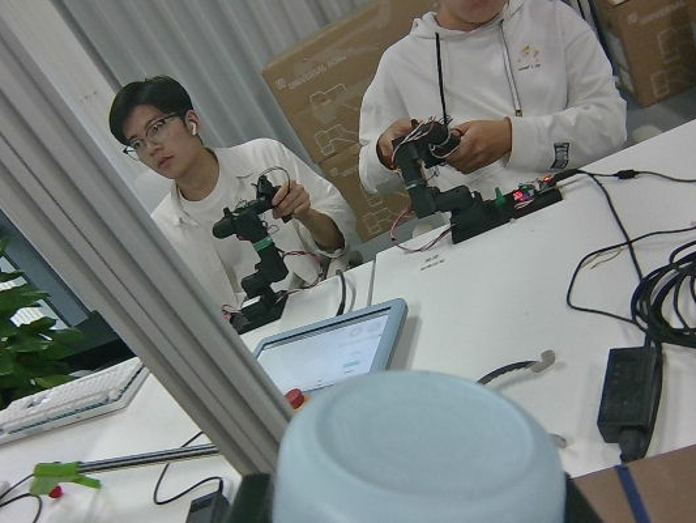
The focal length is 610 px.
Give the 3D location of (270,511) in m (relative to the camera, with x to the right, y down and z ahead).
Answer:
(-0.017, 0.056, 0.134)

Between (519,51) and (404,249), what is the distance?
518mm

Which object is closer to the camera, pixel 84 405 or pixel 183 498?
pixel 183 498

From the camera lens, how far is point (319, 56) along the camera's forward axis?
107.76 inches

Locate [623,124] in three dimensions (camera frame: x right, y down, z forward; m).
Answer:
(0.579, -0.287, 1.277)

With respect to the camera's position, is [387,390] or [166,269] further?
[166,269]

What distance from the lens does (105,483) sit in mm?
995

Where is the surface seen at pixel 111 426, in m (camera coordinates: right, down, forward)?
(-0.448, 0.314, 1.150)

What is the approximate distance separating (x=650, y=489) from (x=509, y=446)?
40.5 cm

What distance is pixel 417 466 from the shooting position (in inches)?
4.73

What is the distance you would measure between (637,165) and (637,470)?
0.657 meters

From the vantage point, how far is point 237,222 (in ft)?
3.976

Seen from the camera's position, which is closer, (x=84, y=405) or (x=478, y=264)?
(x=478, y=264)

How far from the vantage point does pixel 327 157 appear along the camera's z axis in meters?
2.931

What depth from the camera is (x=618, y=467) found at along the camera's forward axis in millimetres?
481

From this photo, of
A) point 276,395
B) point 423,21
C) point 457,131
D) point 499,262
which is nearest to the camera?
point 276,395

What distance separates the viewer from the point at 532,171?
4.109ft

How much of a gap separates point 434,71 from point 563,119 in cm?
30.9

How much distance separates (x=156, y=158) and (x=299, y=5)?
1.929 metres

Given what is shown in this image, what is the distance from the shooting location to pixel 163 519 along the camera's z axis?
84.2cm

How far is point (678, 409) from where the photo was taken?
0.585 metres

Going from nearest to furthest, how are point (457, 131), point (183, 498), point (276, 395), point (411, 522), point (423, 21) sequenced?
point (411, 522)
point (276, 395)
point (183, 498)
point (457, 131)
point (423, 21)

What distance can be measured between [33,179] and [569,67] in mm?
1207
